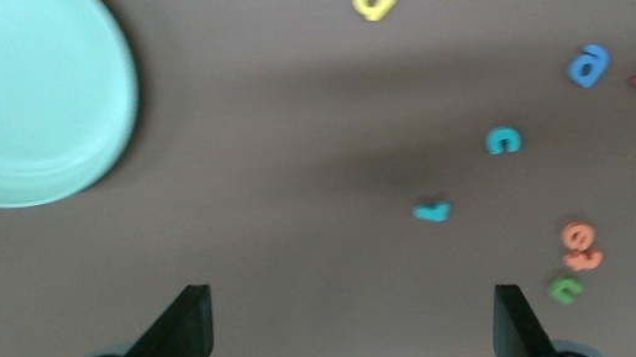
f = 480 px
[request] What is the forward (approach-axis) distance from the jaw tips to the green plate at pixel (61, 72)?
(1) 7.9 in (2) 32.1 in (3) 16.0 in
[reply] 1
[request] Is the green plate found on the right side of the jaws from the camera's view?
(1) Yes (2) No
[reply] 2
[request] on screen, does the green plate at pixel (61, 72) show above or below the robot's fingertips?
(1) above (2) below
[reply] 1
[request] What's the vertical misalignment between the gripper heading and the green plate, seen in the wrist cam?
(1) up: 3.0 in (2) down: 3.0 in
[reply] 1
